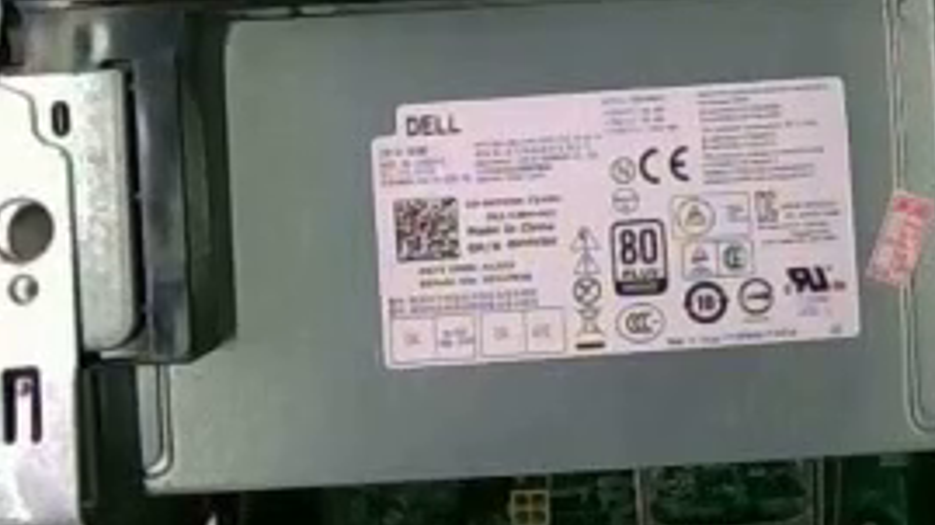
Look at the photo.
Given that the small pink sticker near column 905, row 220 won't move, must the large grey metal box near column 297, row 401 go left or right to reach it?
Right
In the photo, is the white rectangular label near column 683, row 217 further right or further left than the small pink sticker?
Left
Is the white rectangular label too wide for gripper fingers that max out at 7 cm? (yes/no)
No
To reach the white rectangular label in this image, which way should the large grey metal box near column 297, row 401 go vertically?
Up
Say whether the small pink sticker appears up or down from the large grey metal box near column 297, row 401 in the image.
Up
